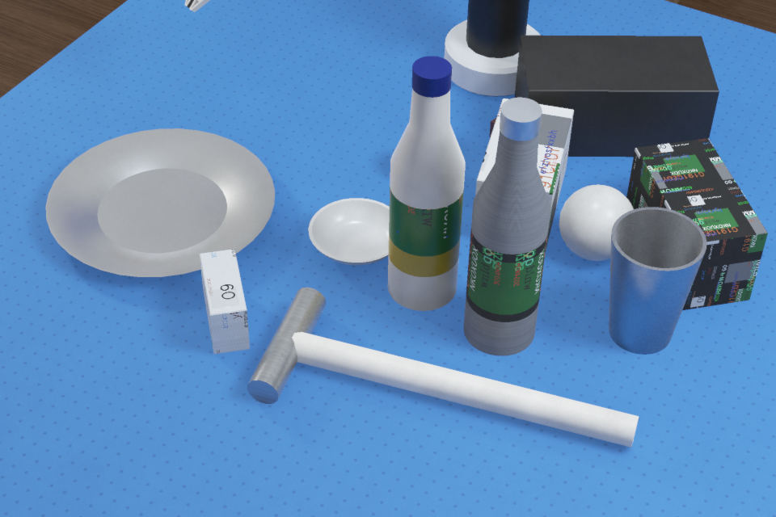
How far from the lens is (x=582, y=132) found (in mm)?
1314

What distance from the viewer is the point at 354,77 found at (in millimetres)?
1424

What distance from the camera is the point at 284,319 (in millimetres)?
1139

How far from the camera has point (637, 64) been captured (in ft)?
4.307

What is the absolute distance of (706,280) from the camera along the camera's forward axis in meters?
1.165

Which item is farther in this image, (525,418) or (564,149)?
(564,149)

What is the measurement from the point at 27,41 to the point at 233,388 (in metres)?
2.191

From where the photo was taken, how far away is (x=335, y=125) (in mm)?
1365

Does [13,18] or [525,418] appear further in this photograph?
[13,18]

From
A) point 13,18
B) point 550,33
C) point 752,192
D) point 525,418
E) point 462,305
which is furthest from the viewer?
point 13,18

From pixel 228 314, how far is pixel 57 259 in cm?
20.0

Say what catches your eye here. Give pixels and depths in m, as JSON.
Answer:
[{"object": "plate", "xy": [159, 202], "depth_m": 1.271}, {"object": "box", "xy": [710, 206], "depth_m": 1.164}]

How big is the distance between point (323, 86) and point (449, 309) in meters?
0.339

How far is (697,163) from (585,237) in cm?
12.0

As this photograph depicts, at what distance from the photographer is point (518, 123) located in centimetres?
99.8

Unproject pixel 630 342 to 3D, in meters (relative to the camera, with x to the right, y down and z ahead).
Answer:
(0.199, 0.069, 1.140)

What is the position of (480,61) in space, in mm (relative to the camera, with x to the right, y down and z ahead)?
(93, -197, 1388)

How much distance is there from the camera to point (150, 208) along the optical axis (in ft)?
4.152
